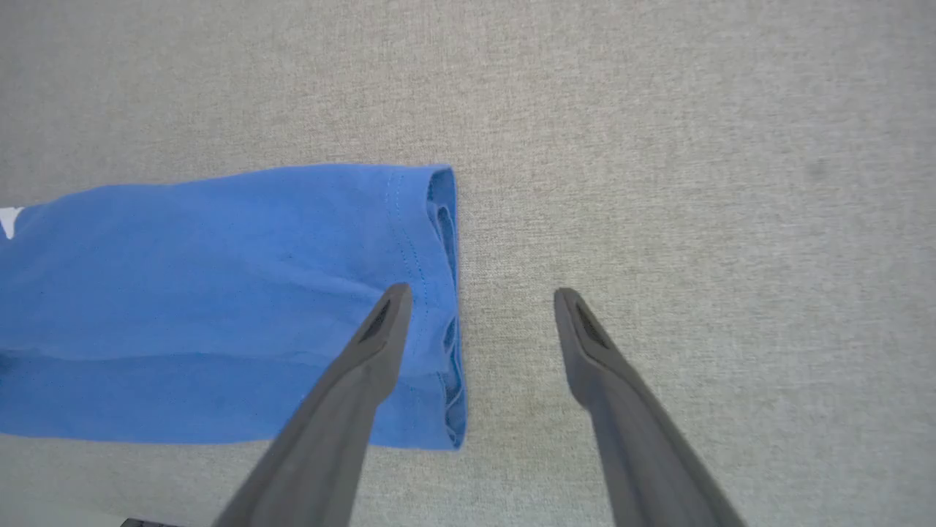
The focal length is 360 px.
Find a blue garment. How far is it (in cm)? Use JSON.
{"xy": [193, 290], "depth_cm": 17.3}
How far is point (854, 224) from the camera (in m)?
0.140
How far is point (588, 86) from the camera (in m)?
0.158
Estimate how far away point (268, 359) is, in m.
0.168
